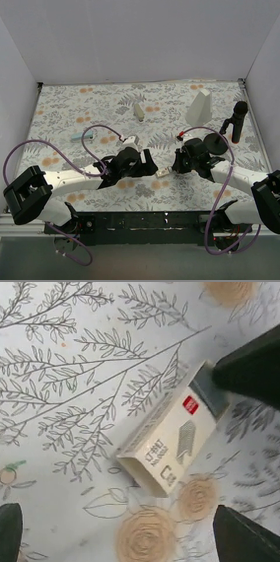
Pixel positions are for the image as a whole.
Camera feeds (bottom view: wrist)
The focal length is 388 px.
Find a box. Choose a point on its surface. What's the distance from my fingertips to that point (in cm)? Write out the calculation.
Where the fingertips would meet: pixel (117, 515), depth ≈ 14.9 cm
Box: pixel (168, 440), depth ≈ 20.1 cm
Ahead = object depth − fingertip depth = 20.1 − 14.9 = 5.2 cm
Right of the fingertips ≈ 2.6 cm
Down from the fingertips ≈ -3.3 cm
Total distance = √(ahead² + right² + down²) = √(5.2² + 2.6² + (-3.3)²) = 6.7 cm
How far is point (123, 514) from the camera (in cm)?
21.8
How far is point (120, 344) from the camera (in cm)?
20.9
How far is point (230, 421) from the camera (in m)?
0.245
